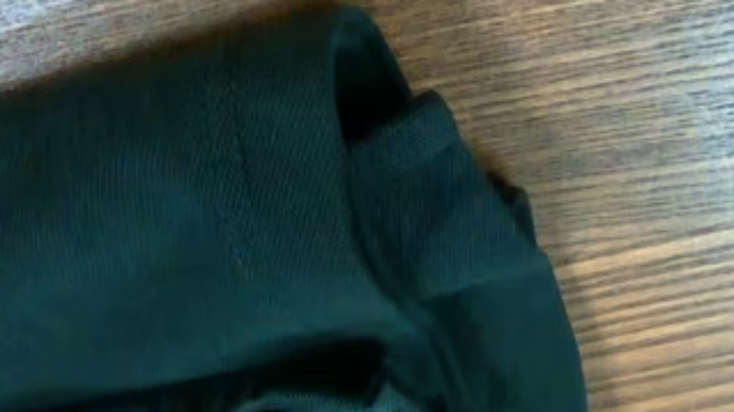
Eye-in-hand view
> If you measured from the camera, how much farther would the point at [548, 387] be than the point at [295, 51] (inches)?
2.0 inches
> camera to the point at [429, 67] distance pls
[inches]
5.3 inches
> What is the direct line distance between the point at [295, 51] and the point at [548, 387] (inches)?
3.8 inches
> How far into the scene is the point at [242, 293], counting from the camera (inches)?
5.0 inches
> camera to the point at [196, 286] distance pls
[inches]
5.1 inches
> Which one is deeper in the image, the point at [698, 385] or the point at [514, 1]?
The point at [698, 385]
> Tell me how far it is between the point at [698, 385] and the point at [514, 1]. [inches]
4.5 inches
